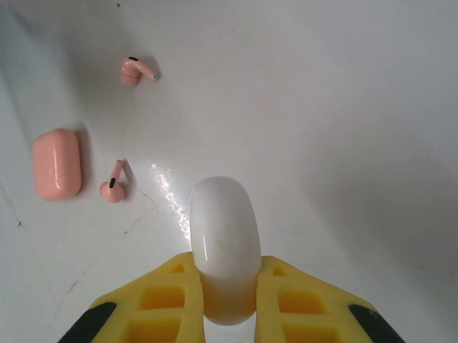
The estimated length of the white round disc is 44mm.
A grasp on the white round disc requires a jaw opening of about 20mm.
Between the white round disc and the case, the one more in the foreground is the white round disc.
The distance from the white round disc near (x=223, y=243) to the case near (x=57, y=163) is 203mm.
